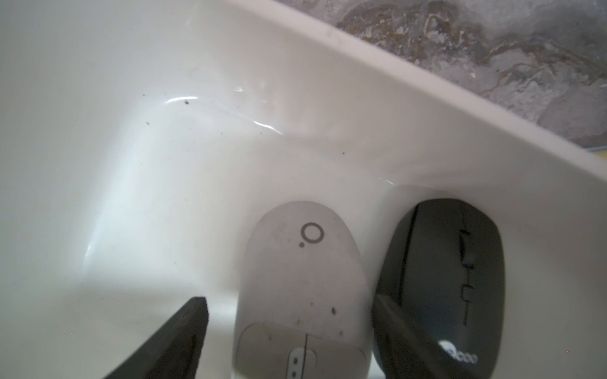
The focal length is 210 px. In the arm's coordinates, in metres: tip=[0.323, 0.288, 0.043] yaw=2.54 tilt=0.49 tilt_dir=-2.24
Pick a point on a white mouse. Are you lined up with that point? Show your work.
White mouse: at (302, 332)
Going straight down, the gripper lands at: (292, 307)
Offset right in the picture ≈ 0.003 m
Offset up in the picture ≈ -0.001 m
Picture right, in the arm's axes = (cos(yaw), sin(yaw)) = (cos(2.54), sin(2.54)) = (-0.824, 0.566)
Picture up, in the arm's axes = (-sin(yaw), cos(yaw)) = (-0.566, -0.824)
Move = offset right · picture right + offset up · picture up = 0.003 · (-0.824, 0.566) + (-0.001) · (-0.566, -0.824) = (-0.002, 0.003) m
Target = tip + move = (0.323, 0.288) + (-0.002, 0.003) = (0.321, 0.291) m
Length of the move = √((-0.002)² + 0.003²) = 0.004 m
Lined up (within 0.02 m)? 0.004 < 0.02, so yes
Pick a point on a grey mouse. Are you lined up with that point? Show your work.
Grey mouse: at (441, 277)
Going straight down, the gripper lands at: (292, 307)
Offset right in the picture ≈ 0.074 m
Offset up in the picture ≈ 0.009 m
Picture right, in the arm's axes = (cos(yaw), sin(yaw)) = (cos(2.54), sin(2.54)) = (-0.824, 0.566)
Picture up, in the arm's axes = (-sin(yaw), cos(yaw)) = (-0.566, -0.824)
Move = offset right · picture right + offset up · picture up = 0.074 · (-0.824, 0.566) + 0.009 · (-0.566, -0.824) = (-0.066, 0.034) m
Target = tip + move = (0.323, 0.288) + (-0.066, 0.034) = (0.257, 0.322) m
Length of the move = √((-0.066)² + 0.034²) = 0.074 m
Lined up (within 0.02 m)? 0.074 ≥ 0.02, so no
